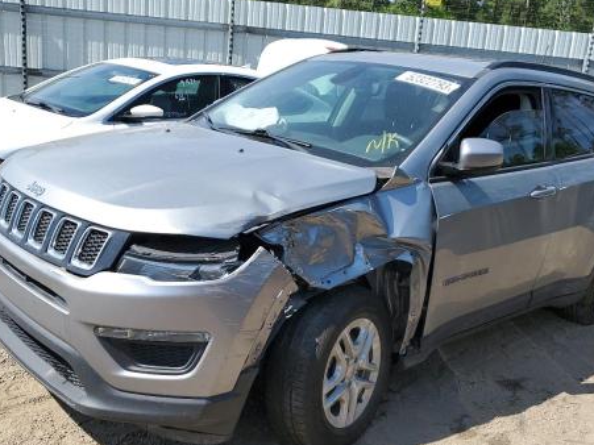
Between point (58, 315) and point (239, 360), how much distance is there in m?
0.73

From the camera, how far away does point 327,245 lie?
3.10 m

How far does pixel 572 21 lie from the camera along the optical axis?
41.2m

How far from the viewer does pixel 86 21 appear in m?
12.0

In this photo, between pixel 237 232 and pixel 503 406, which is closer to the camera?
pixel 237 232

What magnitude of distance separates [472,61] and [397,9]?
114 feet

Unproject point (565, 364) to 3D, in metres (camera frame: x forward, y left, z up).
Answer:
(4.76, -1.77, -0.93)

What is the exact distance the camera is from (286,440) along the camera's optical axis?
3244 millimetres

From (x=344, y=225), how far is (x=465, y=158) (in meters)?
0.84

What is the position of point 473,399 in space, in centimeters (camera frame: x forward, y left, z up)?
(413, -101, -101)

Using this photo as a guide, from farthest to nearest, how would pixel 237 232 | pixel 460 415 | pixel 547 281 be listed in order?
1. pixel 547 281
2. pixel 460 415
3. pixel 237 232

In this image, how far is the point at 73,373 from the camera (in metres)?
2.96

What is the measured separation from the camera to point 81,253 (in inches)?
111

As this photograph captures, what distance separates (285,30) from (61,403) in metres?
10.2

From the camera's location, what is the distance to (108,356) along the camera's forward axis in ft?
9.14

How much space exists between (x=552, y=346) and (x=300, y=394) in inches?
104

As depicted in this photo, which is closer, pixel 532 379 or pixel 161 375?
pixel 161 375

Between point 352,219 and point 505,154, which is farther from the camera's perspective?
point 505,154

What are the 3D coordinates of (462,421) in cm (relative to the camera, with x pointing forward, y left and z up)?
(386, -89, -107)

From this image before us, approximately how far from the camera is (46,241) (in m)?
2.96

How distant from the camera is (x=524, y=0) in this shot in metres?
43.0

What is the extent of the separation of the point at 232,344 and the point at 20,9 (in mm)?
10549

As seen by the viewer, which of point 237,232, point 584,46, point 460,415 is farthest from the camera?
point 584,46
